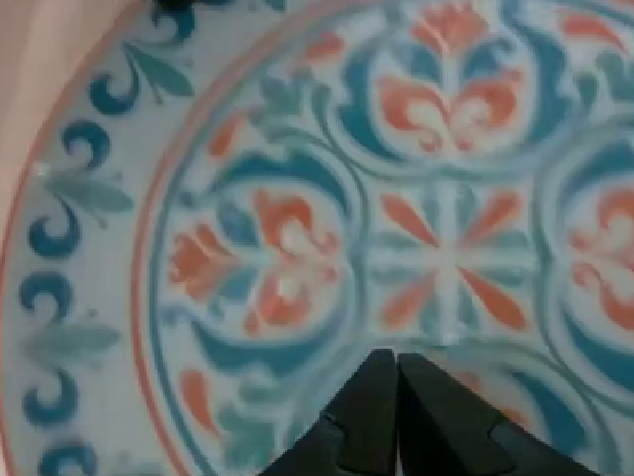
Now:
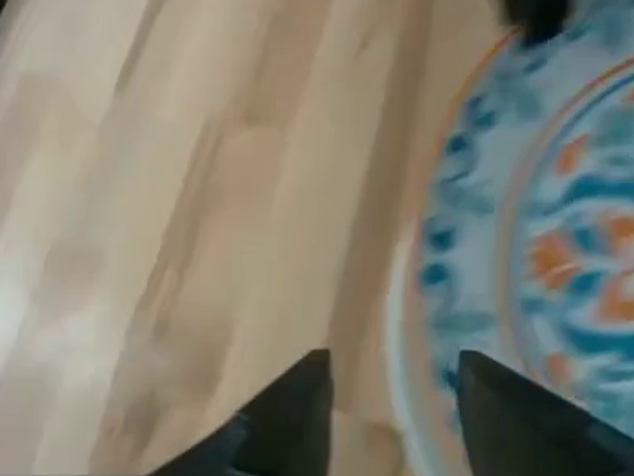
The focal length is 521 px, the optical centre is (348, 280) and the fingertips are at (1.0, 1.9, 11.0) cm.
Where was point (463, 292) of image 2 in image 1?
[80, 306]
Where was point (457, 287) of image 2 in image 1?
[72, 301]
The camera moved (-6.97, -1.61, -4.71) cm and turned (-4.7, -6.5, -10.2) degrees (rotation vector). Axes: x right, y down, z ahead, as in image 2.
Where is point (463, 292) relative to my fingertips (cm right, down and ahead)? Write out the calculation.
Same point in image 1: (80, 306)
Lens distortion: small
Corrected for the turn = (80, 306) rotated by (4.7, 6.5, 10.2) degrees = (153, 223)
Parallax in x = 153 − 463 = -310 px
Pixels from centre = 153 − 348 = -195 px
Depth = (focal length × move right − pixels from centre × move ahead) ÷ parallax = (521 × (-6.97) − (-195) × (-4.71)) ÷ (-310) = (-3631.37 − 918.45) ÷ (-310) = -4549.82 ÷ (-310) = 14.7 cm
Right of the camera = (x − centre x) × depth ÷ focal length = (463 − 348) × 14.7 ÷ 521 = 3.2 cm
Down from the camera = (y − centre y) × depth ÷ focal length = (292 − 280) × 14.7 ÷ 521 = 0.3 cm
From the fingertips = (right, down, depth) − fingertips = (3.2, 0.3, 14.7) − (1.0, 1.9, 11.0) = (2.2, -1.6, 3.7) cm
If I closed now, would that point be between the fingertips? no
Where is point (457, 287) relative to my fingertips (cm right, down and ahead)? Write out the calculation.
Same point in image 1: (72, 301)
Lens distortion: small
Corrected for the turn = (72, 301) rotated by (4.7, 6.5, 10.2) degrees = (147, 217)
Parallax in x = 147 − 457 = -310 px
Pixels from centre = 147 − 348 = -201 px
Depth = (focal length × move right − pixels from centre × move ahead) ÷ parallax = (521 × (-6.97) − (-201) × (-4.71)) ÷ (-310) = (-3631.37 − 946.71) ÷ (-310) = -4578.08 ÷ (-310) = 14.8 cm
Right of the camera = (x − centre x) × depth ÷ focal length = (457 − 348) × 14.8 ÷ 521 = 3.1 cm
Down from the camera = (y − centre y) × depth ÷ focal length = (287 − 280) × 14.8 ÷ 521 = 0.2 cm
From the fingertips = (right, down, depth) − fingertips = (3.1, 0.2, 14.8) − (1.0, 1.9, 11.0) = (2.1, -1.7, 3.8) cm
If I closed now, would that point be between the fingertips? no
